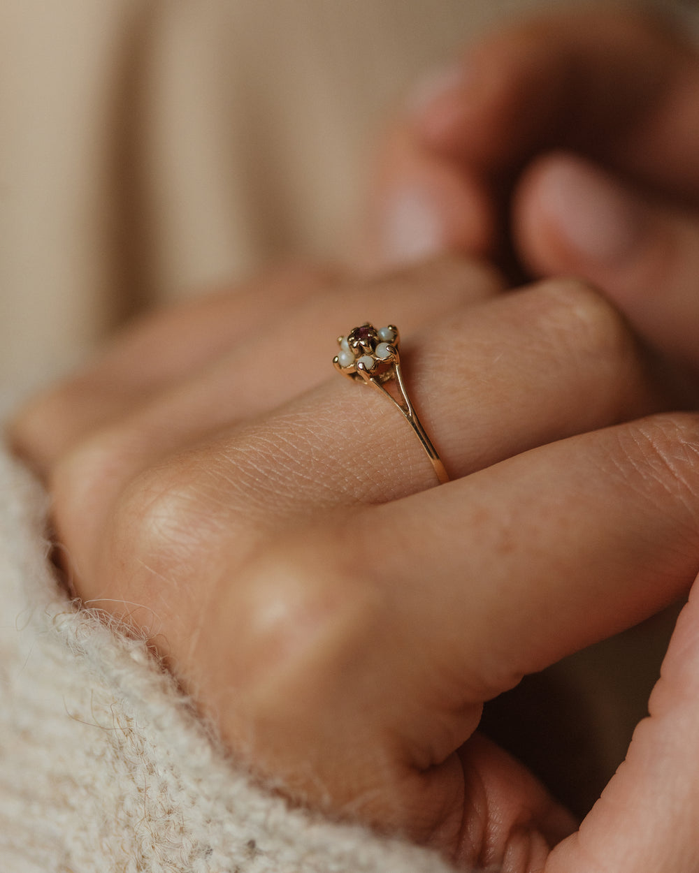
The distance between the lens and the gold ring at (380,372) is 11.5 cm.
